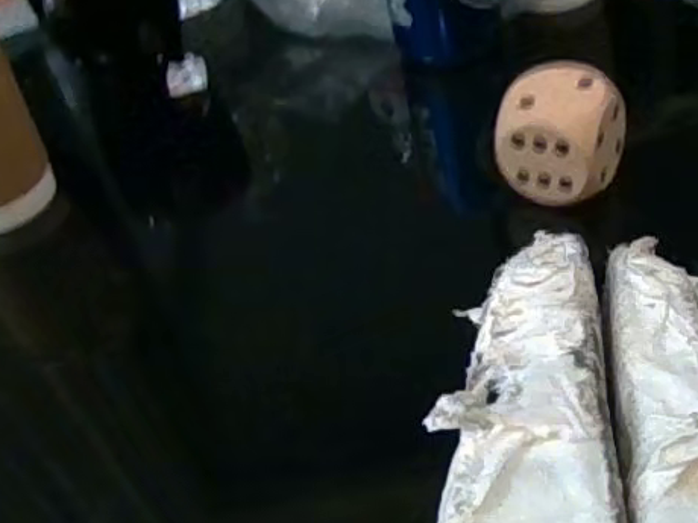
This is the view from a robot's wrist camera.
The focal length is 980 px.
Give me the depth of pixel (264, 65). About 63.1 cm from the camera.
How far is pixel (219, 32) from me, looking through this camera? The depth is 66.8 cm.
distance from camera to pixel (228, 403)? About 43.0 cm.
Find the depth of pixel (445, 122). That's 54.6 cm.
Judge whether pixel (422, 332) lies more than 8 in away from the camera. Yes.
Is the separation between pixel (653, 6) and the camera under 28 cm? No.
